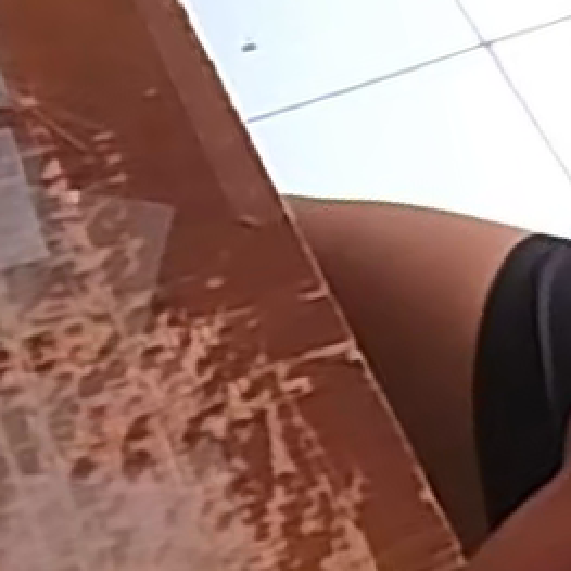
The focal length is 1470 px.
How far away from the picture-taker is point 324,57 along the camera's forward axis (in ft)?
5.179

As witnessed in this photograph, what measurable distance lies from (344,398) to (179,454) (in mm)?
43

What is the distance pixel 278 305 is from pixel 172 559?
2.88 inches

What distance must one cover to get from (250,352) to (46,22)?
12.7 cm

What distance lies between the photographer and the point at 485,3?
160.0 centimetres

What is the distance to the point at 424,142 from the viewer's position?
1.636 meters

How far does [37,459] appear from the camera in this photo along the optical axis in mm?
352

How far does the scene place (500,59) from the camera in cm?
160.8

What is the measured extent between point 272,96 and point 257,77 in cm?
3.0

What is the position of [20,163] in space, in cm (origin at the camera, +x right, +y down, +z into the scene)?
(-7.2, -3.3, 39.9)

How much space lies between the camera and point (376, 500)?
1.148 feet

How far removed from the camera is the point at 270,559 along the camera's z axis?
1.117 ft

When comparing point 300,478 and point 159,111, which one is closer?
point 300,478

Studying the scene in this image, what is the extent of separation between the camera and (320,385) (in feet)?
1.202

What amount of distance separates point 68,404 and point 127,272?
0.041 meters

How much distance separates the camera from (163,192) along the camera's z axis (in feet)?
1.295

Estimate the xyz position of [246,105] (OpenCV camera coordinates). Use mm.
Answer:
(-42, -192, 1557)

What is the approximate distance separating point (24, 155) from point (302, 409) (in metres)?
0.108

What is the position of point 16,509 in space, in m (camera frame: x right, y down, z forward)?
(-0.063, 0.052, 0.345)
